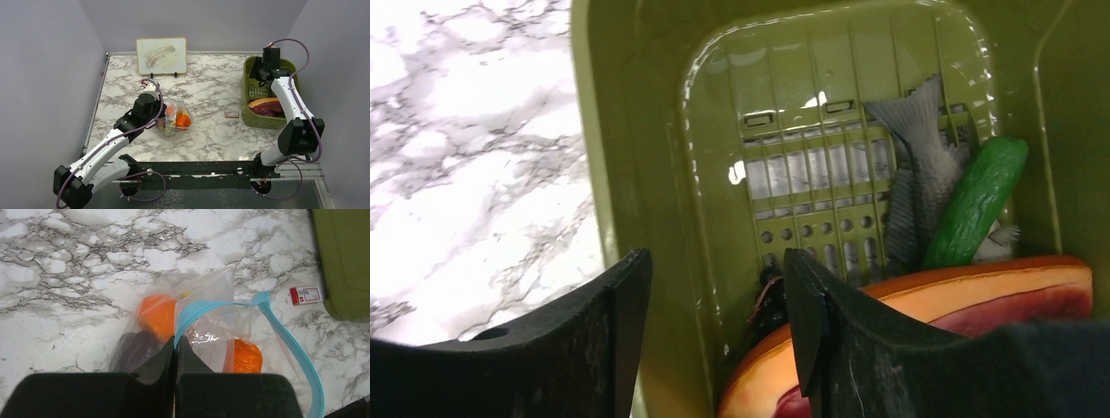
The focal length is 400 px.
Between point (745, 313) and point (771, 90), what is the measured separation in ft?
0.602

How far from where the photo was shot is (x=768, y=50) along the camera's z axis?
32.1 cm

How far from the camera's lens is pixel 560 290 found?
1.124 ft

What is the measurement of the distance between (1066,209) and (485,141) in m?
0.446

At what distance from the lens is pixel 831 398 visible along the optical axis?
0.084 metres

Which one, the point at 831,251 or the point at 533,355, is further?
the point at 831,251

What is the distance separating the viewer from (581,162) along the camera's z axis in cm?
33.6

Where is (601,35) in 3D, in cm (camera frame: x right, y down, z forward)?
(-6.3, -8.0, 18.1)

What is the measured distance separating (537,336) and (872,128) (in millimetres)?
303

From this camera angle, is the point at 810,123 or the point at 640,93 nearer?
the point at 640,93

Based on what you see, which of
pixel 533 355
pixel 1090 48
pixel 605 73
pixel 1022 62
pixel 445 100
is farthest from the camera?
pixel 445 100

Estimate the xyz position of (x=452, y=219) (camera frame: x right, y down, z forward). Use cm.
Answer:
(-25.1, 0.9, 34.4)

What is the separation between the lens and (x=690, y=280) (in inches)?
11.16

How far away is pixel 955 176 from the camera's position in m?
0.293

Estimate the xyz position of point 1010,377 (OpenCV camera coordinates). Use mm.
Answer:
(24, 15, 35)

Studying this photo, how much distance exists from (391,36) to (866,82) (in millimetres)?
407

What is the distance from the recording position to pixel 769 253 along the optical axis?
329mm

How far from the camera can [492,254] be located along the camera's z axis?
34.4cm

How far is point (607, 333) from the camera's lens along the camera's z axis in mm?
95

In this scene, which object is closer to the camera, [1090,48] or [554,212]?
[1090,48]

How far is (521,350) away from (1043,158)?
1.075 ft

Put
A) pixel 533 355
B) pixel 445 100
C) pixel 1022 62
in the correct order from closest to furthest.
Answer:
pixel 533 355
pixel 1022 62
pixel 445 100

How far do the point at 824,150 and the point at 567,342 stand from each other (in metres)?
0.280
